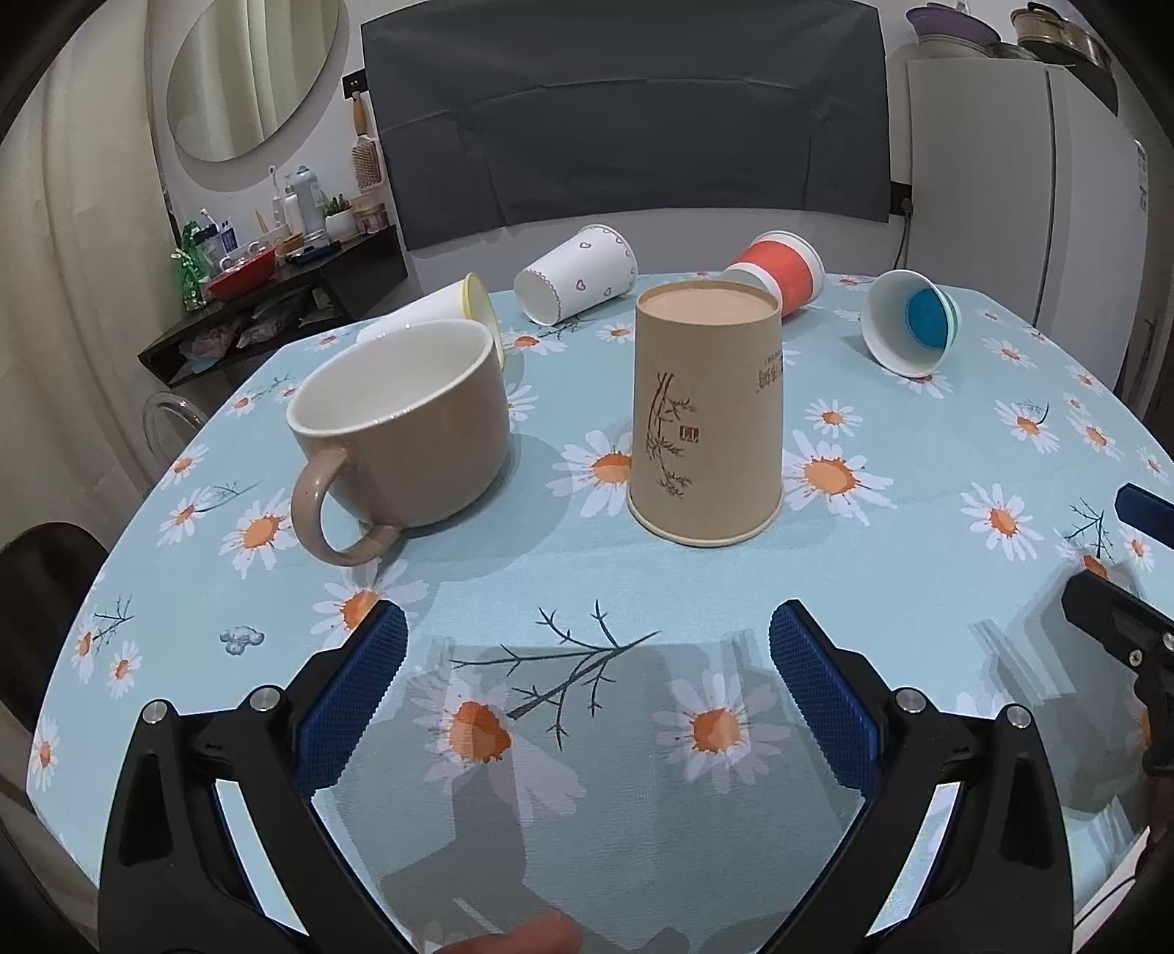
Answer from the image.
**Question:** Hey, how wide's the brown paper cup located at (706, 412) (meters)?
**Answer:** Approx. 0.056 meters.

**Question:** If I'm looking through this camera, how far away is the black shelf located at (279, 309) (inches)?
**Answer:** Approx. 28.9 inches.

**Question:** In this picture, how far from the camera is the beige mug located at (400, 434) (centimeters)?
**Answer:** Approx. 14.9 centimeters.

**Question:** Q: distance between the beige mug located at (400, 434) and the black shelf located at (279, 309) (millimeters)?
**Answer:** Approx. 883 millimeters.

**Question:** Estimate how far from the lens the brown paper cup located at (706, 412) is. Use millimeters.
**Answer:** Approx. 145 millimeters.

